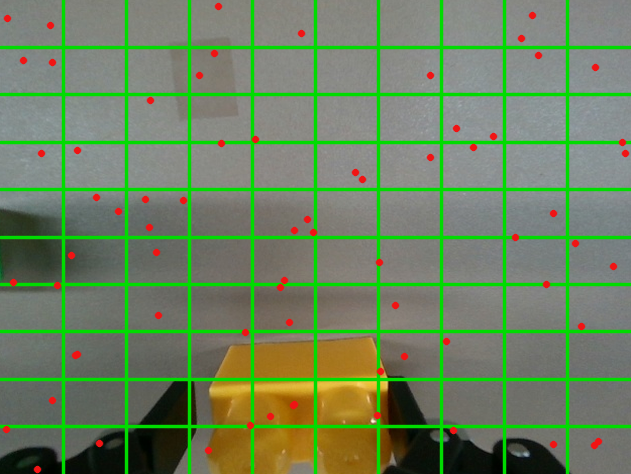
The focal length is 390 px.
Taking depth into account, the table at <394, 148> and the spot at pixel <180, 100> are 8.7 centimetres apart.
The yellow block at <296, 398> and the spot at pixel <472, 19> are 15.8 centimetres apart.
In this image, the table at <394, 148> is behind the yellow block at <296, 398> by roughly 2.2 centimetres.
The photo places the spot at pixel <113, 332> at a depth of 16.5 centimetres.
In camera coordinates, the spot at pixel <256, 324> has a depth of 16.7 centimetres.
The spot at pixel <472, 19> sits 15.3 centimetres from the camera.
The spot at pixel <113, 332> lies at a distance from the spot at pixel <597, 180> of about 21.4 centimetres.
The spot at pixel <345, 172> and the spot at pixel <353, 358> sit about 7.4 centimetres from each other.
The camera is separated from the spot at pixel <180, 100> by 15.4 centimetres.
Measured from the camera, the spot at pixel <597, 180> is 16.2 centimetres away.
